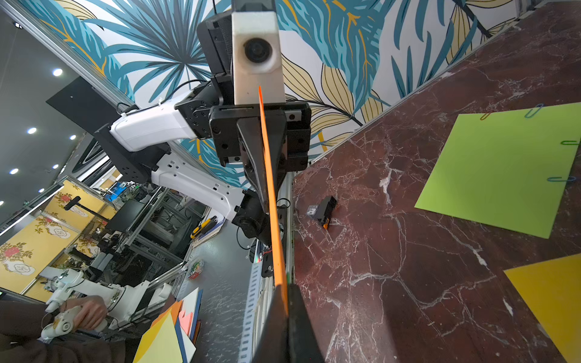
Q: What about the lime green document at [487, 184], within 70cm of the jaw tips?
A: Yes
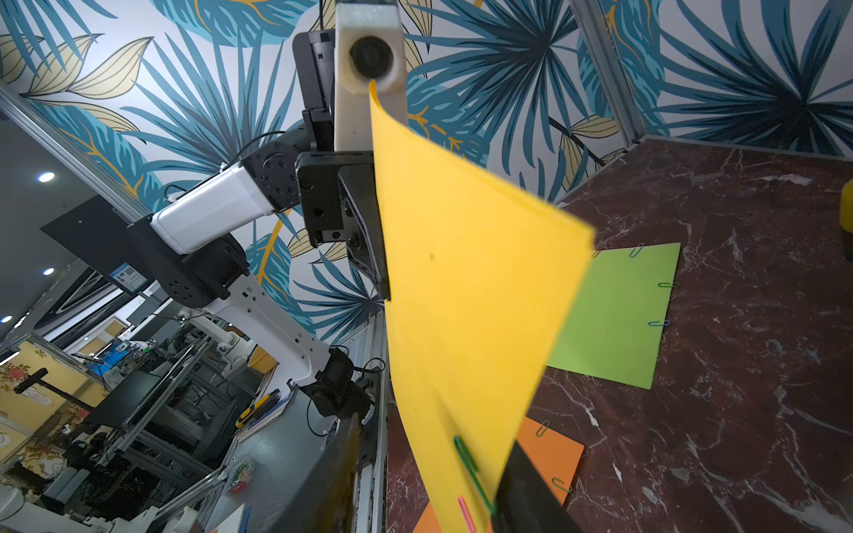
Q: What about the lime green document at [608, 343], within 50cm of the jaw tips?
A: Yes
